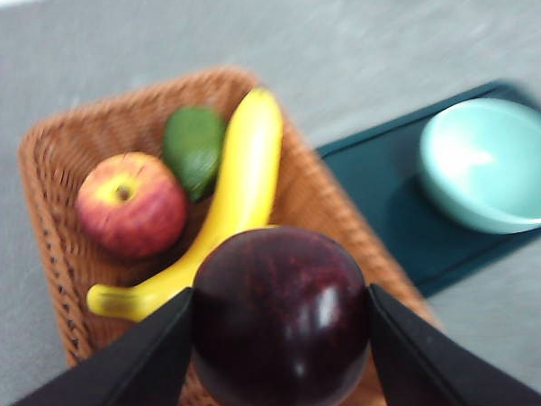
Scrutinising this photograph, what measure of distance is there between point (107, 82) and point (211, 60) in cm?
10.9

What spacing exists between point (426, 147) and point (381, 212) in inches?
2.60

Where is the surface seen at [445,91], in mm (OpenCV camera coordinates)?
(188, -120, 436)

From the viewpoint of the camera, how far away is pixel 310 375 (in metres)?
0.102

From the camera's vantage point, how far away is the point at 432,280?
32.2cm

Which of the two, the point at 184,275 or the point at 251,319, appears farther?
the point at 184,275

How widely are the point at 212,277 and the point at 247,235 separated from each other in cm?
1.6

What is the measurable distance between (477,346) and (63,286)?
11.23 inches

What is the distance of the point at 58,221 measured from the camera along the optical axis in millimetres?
278

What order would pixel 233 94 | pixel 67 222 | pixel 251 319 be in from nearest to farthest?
pixel 251 319, pixel 67 222, pixel 233 94

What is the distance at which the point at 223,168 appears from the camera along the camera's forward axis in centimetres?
30.1

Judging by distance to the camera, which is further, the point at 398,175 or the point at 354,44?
the point at 354,44

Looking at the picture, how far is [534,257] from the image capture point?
339mm

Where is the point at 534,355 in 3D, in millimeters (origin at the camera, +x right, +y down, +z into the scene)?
(193, 112, 296)

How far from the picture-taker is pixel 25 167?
0.972 feet

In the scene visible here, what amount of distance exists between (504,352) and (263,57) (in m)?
0.361

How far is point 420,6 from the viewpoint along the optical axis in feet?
1.691

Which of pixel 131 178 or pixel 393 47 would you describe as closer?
pixel 131 178

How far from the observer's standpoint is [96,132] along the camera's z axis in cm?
33.2

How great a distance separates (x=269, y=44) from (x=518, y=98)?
0.276 m

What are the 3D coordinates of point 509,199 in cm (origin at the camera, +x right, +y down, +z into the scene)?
(21.0, -0.3, 35.6)

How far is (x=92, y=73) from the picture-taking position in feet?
1.419

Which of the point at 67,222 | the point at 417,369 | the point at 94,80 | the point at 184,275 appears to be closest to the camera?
the point at 417,369
